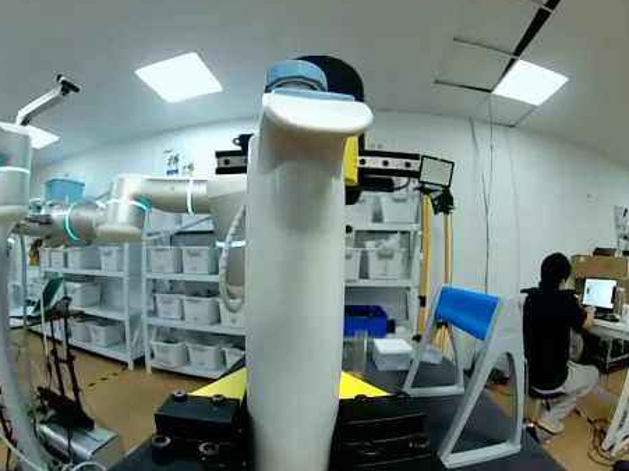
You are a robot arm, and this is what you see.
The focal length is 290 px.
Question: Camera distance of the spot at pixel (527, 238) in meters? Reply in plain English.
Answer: It's roughly 2.54 m from the lens.

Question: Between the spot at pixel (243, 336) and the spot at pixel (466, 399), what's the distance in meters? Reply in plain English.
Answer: Somewhere around 2.44 m.

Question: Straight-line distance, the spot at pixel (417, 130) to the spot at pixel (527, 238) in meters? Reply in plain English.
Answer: Around 1.64 m, point to point.

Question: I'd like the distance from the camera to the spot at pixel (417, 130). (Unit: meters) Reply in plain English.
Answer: Roughly 2.76 m from the viewpoint.

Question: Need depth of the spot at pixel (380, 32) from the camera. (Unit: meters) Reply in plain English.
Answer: Approximately 1.67 m.

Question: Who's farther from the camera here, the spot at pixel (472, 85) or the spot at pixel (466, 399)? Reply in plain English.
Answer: Probably the spot at pixel (472, 85).

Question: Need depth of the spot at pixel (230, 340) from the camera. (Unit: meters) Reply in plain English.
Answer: Depth: 2.52 m.

